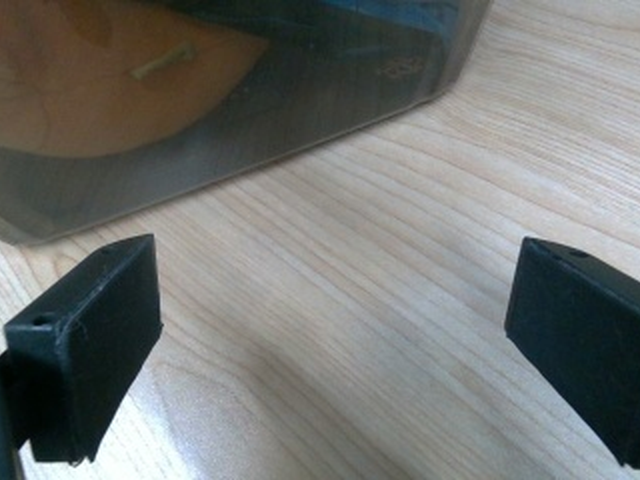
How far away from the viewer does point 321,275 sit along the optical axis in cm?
14.1

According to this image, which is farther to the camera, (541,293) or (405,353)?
(405,353)

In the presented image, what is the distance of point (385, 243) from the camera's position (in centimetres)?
14.5

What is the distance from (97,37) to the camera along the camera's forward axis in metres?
0.093

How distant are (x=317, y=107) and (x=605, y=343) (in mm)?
105

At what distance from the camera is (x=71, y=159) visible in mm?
119

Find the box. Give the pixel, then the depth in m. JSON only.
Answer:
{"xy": [167, 111], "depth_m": 0.119}

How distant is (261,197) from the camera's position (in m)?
0.157

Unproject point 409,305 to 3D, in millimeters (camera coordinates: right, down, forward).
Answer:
(27, 20, 135)

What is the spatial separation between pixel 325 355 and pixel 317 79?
0.084m

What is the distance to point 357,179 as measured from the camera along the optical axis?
158mm

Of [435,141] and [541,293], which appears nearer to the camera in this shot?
[541,293]

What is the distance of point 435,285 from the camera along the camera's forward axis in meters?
0.137

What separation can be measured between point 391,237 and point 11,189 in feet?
0.384

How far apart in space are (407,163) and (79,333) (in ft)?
0.411

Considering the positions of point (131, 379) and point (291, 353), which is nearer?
point (131, 379)

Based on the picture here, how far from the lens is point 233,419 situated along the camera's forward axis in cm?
12.2

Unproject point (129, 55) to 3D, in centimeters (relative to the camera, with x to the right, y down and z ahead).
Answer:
(-4.5, -4.4, 10.0)
